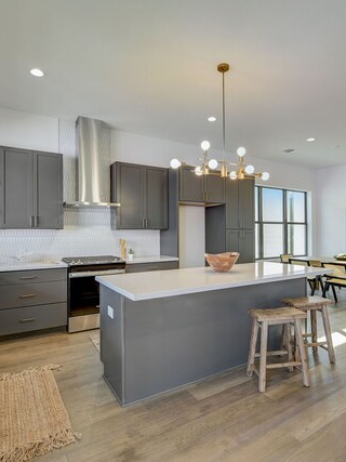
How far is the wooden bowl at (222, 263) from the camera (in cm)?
279.3
